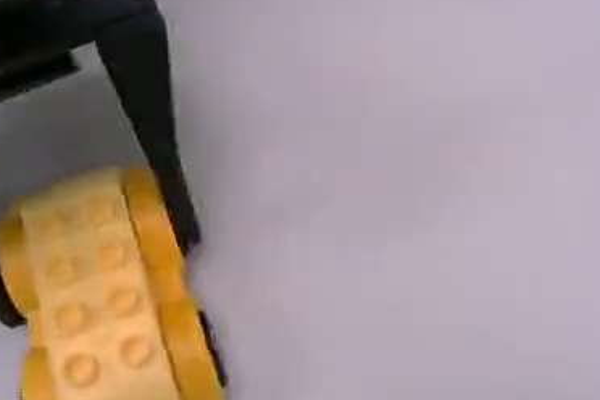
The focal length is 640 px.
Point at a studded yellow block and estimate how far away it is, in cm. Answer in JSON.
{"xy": [121, 379], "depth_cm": 18.1}
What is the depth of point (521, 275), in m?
0.245
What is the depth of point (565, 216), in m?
0.257
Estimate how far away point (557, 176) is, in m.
0.264
